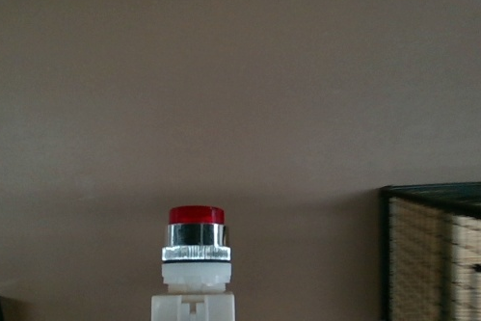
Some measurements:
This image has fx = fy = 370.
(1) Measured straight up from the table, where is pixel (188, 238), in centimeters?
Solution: 28.2 cm
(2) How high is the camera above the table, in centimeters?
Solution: 42.4 cm
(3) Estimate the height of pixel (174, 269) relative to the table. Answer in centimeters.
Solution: 28.6 cm
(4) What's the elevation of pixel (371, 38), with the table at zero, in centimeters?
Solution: 0.0 cm
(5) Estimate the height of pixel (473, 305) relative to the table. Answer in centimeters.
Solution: 15.7 cm
